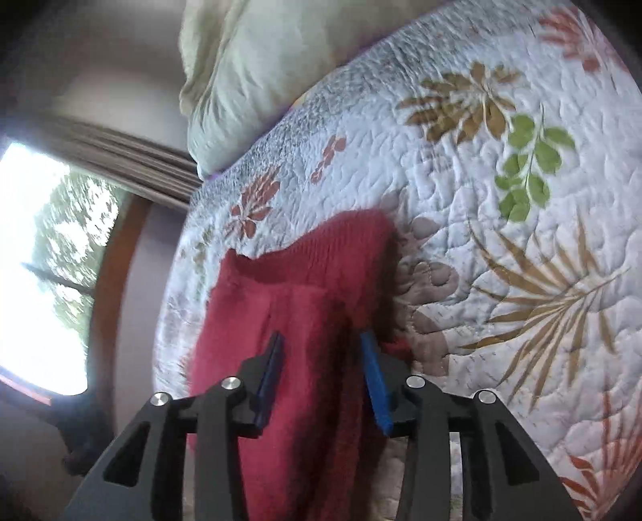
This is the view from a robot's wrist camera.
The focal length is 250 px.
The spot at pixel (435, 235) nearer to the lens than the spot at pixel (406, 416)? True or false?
false
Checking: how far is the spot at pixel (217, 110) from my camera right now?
501mm
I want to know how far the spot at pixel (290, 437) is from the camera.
104mm
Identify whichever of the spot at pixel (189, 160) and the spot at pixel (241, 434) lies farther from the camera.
the spot at pixel (189, 160)
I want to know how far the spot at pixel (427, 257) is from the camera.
147mm
